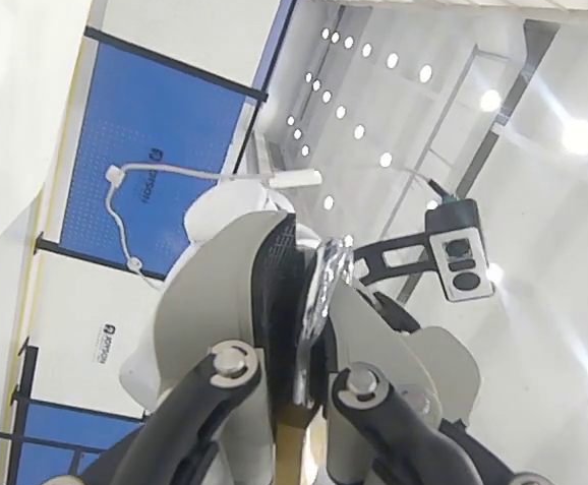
Operator: Estimate depth: the spot at (40, 238). Tell me briefly.
Robot: Close to 3.39 metres.
Operator: If I'm looking through this camera, how far away is the spot at (107, 348)? Tell me briefly.
Robot: Its depth is about 3.97 metres.
Operator: Identify whichever of the spot at (175, 224) and the spot at (453, 221) lies farther from the camera. Tell me briefly.
Robot: The spot at (175, 224) is further.
Operator: Estimate the camera's range to the spot at (468, 280). Tell me briefly.
Robot: I'd say 0.32 metres.
Operator: From the viewpoint of this shot, is the spot at (504, 417) under 4 metres away?
Robot: no
Operator: Could you estimate how far the spot at (198, 145) is from the camera? Tell me briefly.
Robot: It's about 3.18 metres away.
